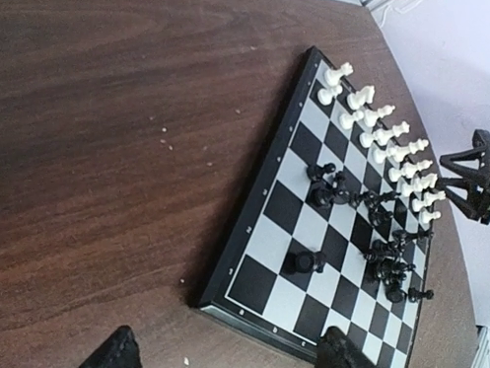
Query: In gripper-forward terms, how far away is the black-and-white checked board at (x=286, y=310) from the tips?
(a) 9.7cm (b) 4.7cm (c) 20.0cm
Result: a
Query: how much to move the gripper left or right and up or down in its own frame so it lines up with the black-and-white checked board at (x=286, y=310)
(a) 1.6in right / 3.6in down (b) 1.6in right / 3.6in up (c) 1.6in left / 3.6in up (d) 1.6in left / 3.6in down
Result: a
